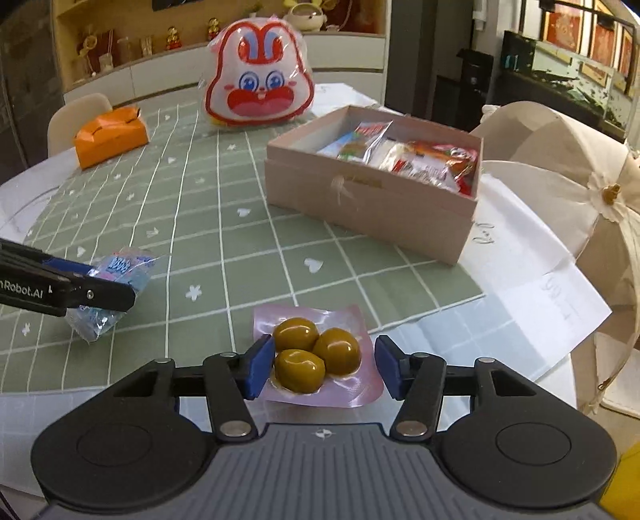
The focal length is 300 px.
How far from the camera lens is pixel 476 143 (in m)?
0.325

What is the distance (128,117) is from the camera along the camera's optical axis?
43.3 cm

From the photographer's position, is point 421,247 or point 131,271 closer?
point 131,271

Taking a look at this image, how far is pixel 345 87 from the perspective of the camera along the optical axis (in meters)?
0.668

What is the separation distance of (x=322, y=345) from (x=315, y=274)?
10.2cm

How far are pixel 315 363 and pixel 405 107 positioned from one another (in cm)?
333.0

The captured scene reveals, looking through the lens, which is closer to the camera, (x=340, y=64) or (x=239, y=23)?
(x=239, y=23)

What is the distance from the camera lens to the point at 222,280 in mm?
229

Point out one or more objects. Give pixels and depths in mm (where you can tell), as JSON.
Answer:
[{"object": "box", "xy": [371, 199], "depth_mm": 243}, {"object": "pink olive pouch", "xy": [315, 355]}]

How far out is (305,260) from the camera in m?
0.246

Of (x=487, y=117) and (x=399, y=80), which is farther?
(x=399, y=80)

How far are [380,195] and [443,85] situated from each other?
227.2cm

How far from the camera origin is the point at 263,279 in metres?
0.232

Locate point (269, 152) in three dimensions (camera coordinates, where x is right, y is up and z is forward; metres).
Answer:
(-0.051, 0.112, 0.264)

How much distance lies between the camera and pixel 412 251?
0.837ft

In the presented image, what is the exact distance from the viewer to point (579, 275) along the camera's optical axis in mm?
232

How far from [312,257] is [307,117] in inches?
16.26

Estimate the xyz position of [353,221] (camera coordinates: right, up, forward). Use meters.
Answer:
(0.027, 0.045, 0.267)
